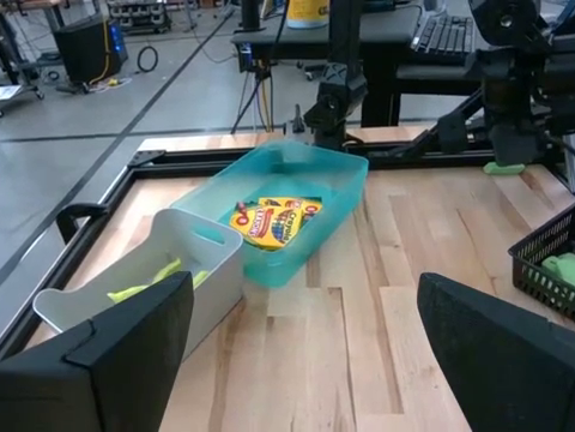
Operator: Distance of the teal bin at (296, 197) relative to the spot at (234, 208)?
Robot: The distance of the spot at (234, 208) from the teal bin at (296, 197) is about 0.11 m.
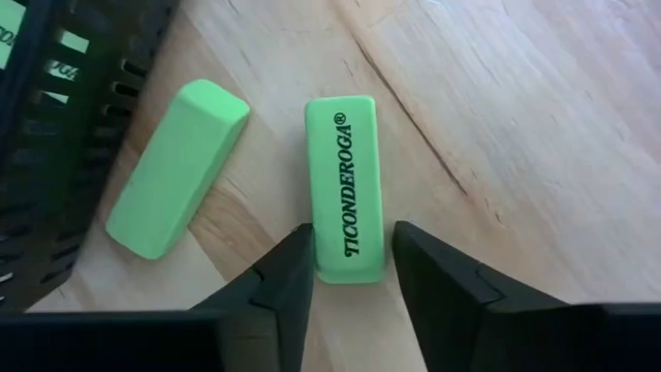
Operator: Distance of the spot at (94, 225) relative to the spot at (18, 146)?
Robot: The distance of the spot at (18, 146) from the spot at (94, 225) is about 0.06 m.
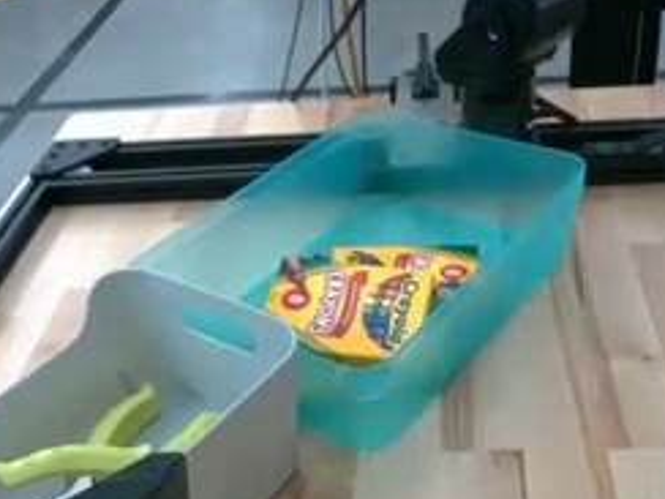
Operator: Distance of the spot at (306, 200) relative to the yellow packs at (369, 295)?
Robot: The distance of the yellow packs at (369, 295) from the spot at (306, 200) is about 0.14 m.
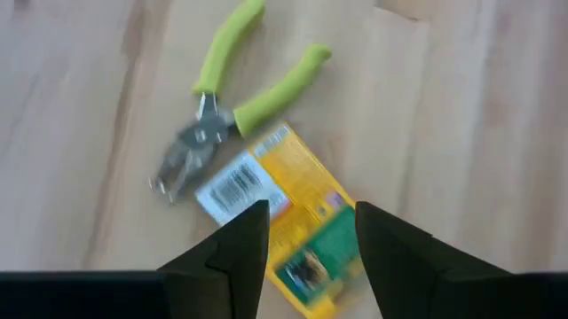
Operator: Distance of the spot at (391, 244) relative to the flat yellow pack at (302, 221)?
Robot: The distance of the flat yellow pack at (302, 221) from the spot at (391, 244) is about 0.10 m.
